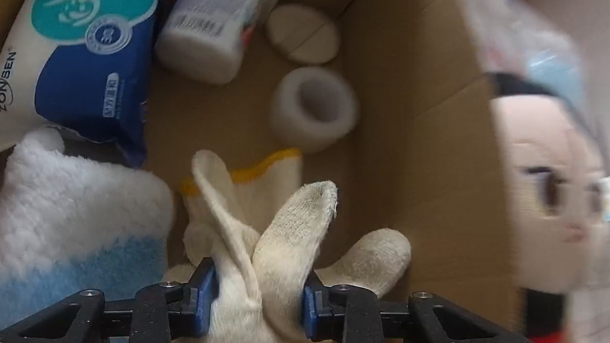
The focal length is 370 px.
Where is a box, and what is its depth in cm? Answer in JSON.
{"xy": [425, 70], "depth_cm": 16.2}
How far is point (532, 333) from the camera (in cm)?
13.7
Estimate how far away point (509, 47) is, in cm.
32.3
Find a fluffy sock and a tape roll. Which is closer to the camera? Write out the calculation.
Fluffy sock: pixel (62, 234), depth: about 12.3 cm
Tape roll: pixel (315, 108), depth: about 20.9 cm
Comparison: 12.3 < 20.9
Closer to the camera: fluffy sock
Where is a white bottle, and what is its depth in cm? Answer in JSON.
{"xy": [218, 7], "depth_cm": 16.3}
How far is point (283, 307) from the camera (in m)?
0.120
